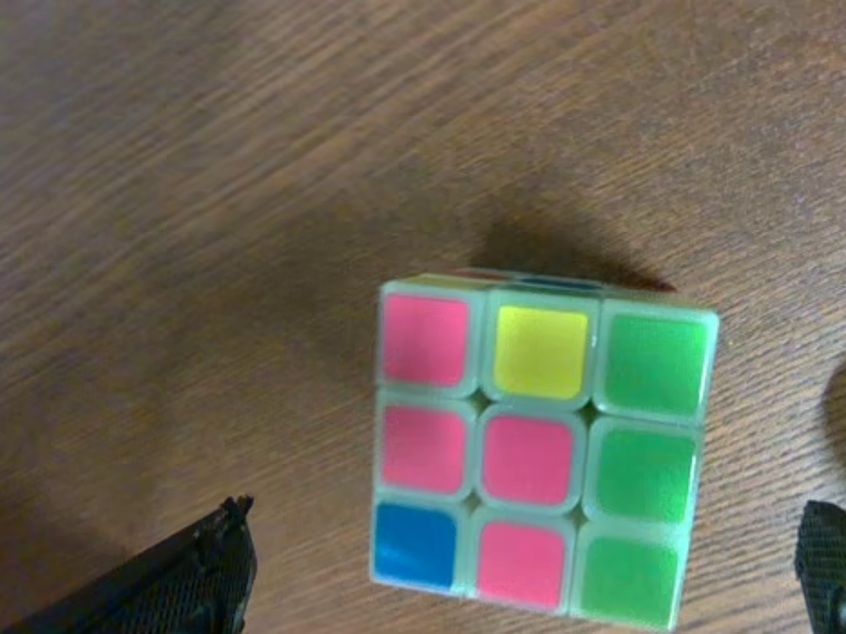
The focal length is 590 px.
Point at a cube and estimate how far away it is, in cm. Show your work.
Position in the image: (533, 442)
Edge pixels: (481, 454), (582, 466)
Apparent span = √((582 - 481)² + (466 - 454)²) = 102 px
True span ≈ 1.7 cm
Distance from the camera = focal length × true span / apparent span = 590 × 1.7 / 102 = 9.8 cm
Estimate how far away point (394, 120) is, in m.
0.153
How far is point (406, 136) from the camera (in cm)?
15.3
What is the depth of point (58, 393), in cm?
18.3
